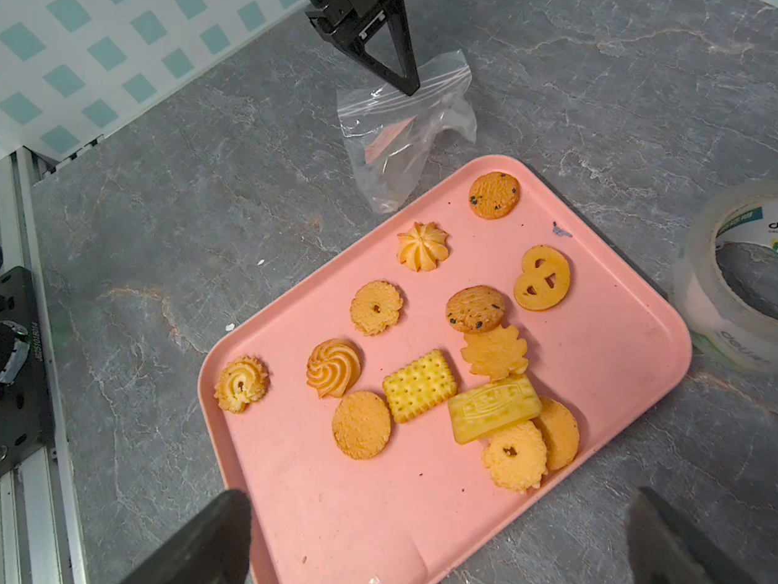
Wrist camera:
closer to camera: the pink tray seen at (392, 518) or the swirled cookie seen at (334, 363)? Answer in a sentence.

Looking at the pink tray seen at (392, 518) and the swirled cookie seen at (334, 363), what sits nearer the lens is the pink tray.

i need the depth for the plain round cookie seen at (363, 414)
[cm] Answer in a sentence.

From the lens, the plain round cookie seen at (363, 414) is about 28.7 cm away.

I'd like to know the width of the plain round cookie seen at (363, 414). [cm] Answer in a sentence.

The width of the plain round cookie seen at (363, 414) is 4.2 cm.

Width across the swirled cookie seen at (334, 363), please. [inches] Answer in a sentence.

The real-world width of the swirled cookie seen at (334, 363) is close to 1.5 in.

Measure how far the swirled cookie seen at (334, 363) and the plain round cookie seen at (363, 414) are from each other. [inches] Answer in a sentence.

distance from the swirled cookie seen at (334, 363) to the plain round cookie seen at (363, 414) is roughly 1.6 in

